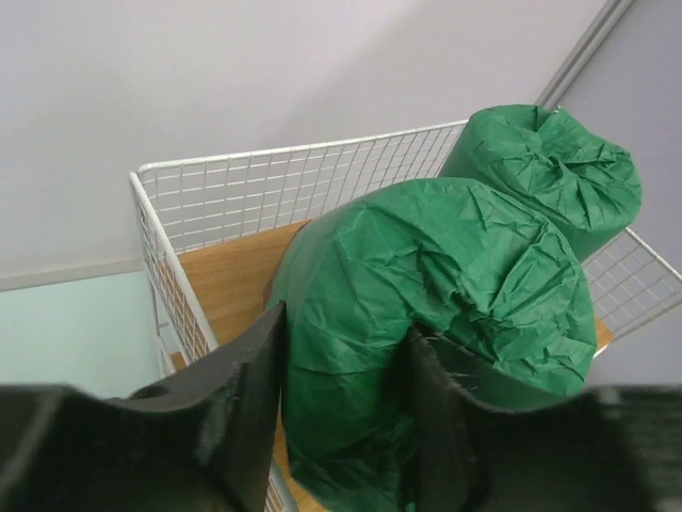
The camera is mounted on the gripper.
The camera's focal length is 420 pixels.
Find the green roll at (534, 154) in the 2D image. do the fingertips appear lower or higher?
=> lower
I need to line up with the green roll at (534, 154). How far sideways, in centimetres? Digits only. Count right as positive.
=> 10.3
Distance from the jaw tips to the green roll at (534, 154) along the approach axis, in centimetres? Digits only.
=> 10.2
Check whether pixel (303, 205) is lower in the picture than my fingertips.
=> no
